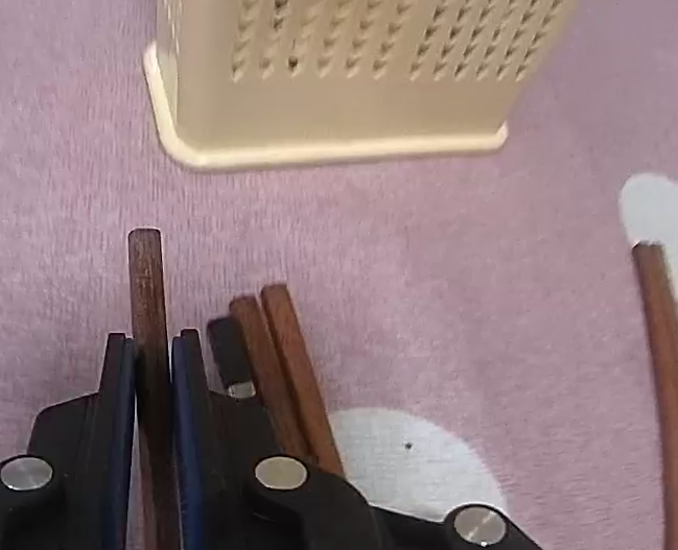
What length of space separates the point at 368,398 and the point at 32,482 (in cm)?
10.7

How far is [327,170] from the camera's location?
0.21 meters

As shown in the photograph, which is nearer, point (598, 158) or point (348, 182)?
point (348, 182)

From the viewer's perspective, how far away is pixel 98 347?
0.15m

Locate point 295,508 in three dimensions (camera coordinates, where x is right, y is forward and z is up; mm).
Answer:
(-4, 78, -30)

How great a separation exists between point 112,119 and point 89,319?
74 mm

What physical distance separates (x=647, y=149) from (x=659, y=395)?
5.04 inches

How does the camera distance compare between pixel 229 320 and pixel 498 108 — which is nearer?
pixel 229 320

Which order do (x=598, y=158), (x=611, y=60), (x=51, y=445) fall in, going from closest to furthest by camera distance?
(x=51, y=445)
(x=598, y=158)
(x=611, y=60)

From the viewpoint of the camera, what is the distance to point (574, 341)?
202 mm

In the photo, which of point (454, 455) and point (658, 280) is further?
point (658, 280)

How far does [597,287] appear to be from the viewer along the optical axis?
0.22 metres

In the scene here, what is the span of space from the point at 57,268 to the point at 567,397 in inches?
6.13

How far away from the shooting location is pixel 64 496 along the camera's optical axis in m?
0.08

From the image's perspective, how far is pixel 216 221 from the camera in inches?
7.28

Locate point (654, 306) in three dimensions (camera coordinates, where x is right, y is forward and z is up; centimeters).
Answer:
(11.8, 21.6, -1.5)

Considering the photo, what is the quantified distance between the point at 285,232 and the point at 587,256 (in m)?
0.11

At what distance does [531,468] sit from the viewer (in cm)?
17.3

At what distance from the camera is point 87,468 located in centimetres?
8.2

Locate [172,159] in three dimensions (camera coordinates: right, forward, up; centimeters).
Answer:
(-5.1, 19.2, 3.6)

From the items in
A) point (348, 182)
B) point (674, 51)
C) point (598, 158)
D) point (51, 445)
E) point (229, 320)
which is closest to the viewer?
point (51, 445)

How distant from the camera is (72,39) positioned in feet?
0.69

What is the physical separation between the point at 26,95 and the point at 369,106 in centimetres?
11.4
